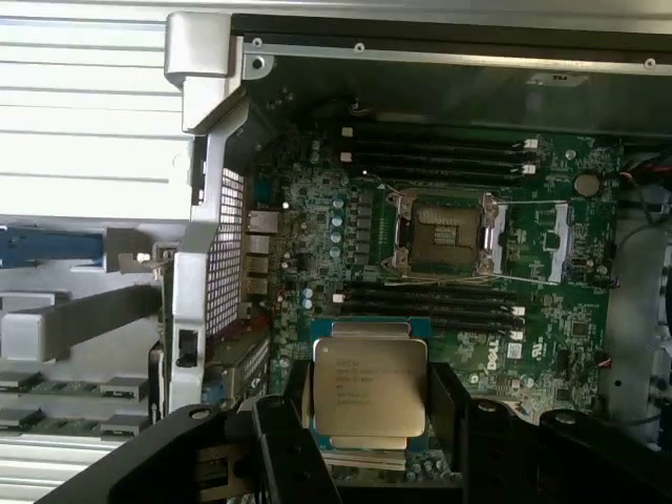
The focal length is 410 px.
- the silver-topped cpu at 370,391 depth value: 138 mm
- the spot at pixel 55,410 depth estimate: 389 mm
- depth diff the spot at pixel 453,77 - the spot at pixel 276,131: -63 mm
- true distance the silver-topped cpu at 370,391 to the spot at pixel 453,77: 189 mm
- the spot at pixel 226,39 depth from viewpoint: 201 mm
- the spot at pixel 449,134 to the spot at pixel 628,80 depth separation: 139 mm
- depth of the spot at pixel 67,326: 266 mm
